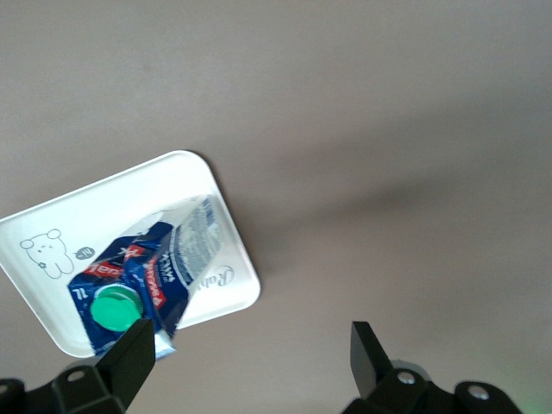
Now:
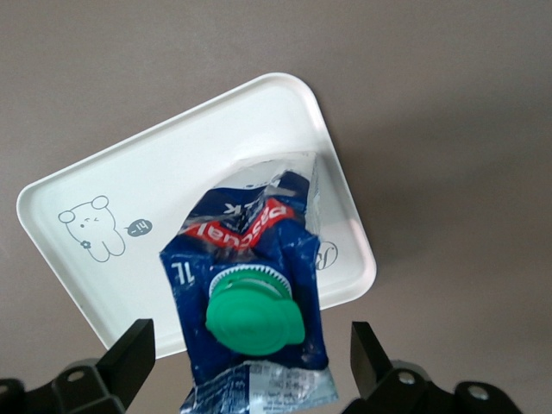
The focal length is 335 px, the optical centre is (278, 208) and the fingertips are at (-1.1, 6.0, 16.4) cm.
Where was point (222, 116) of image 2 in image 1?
[144, 176]
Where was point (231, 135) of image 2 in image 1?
[151, 189]
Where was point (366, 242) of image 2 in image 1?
[250, 264]
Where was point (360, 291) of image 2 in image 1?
[251, 301]
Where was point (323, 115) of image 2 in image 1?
[213, 175]
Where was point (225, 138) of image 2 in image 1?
[146, 191]
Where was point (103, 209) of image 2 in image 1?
[56, 239]
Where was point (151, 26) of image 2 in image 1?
[92, 112]
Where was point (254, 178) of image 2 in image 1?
[143, 227]
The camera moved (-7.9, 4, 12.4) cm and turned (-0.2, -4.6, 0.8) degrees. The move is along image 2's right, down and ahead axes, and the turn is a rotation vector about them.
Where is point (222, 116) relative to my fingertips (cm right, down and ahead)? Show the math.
In image 1: (144, 176)
Lens distortion: small
Corrected for the turn = (144, 176) rotated by (0.2, 4.6, -0.8) degrees = (174, 177)
Disparity in y = 177 − 116 = 61 px
Pixels from centre = 177 − 208 = -31 px
Depth = (focal length × move down − pixels from centre × move ahead) ÷ disparity = (335 × 4 − (-31) × 12.4) ÷ 61 = (1340 − (-384.4)) ÷ 61 = 1724.4 ÷ 61 = 28.3 cm
Right of the camera = (x − centre x) × depth ÷ focal length = (222 − 278) × 28.3 ÷ 335 = -4.7 cm
Down from the camera = (y − centre y) × depth ÷ focal length = (116 − 208) × 28.3 ÷ 335 = -7.8 cm
From the fingertips = (right, down, depth) − fingertips = (-4.7, -7.8, 28.3) − (-1.1, 6.0, 16.4) = (-3.6, -13.8, 11.9) cm
Would the fingertips close on that exact spot? no
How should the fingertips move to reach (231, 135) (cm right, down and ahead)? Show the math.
In image 1: (151, 189)
Lens distortion: small
Corrected for the turn = (151, 189) rotated by (0.2, 4.6, -0.8) degrees = (181, 190)
Disparity in y = 190 − 135 = 55 px
Pixels from centre = 190 − 208 = -18 px
Depth = (focal length × move down − pixels from centre × move ahead) ÷ disparity = (335 × 4 − (-18) × 12.4) ÷ 55 = (1340 − (-223.2)) ÷ 55 = 1563.2 ÷ 55 = 28.4 cm
Right of the camera = (x − centre x) × depth ÷ focal length = (231 − 278) × 28.4 ÷ 335 = -4.0 cm
Down from the camera = (y − centre y) × depth ÷ focal length = (135 − 208) × 28.4 ÷ 335 = -6.2 cm
From the fingertips = (right, down, depth) − fingertips = (-4.0, -6.2, 28.4) − (-1.1, 6.0, 16.4) = (-2.9, -12.2, 12.0) cm
Would the fingertips close on that exact spot? no
